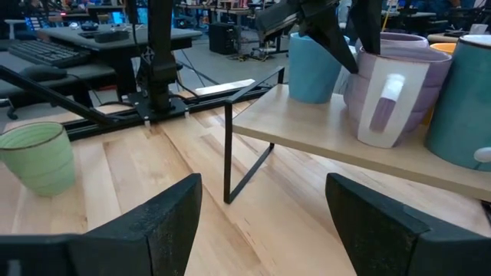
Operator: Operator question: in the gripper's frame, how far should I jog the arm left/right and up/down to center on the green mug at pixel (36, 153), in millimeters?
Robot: Left by 319 mm and down by 93 mm
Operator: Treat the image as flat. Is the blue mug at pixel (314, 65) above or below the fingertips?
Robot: Above
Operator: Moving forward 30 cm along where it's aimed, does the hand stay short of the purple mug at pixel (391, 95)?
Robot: No
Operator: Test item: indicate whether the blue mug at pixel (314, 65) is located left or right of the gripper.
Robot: Right
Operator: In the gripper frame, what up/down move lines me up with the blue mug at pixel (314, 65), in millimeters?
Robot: Up by 29 mm
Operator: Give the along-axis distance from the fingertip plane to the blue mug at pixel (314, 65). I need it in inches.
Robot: 11.3 in
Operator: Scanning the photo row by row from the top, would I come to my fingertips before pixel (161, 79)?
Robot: No
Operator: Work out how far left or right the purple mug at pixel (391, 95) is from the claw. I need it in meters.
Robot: Right by 0.124 m
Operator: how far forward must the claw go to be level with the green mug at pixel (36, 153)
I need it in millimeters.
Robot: 239 mm
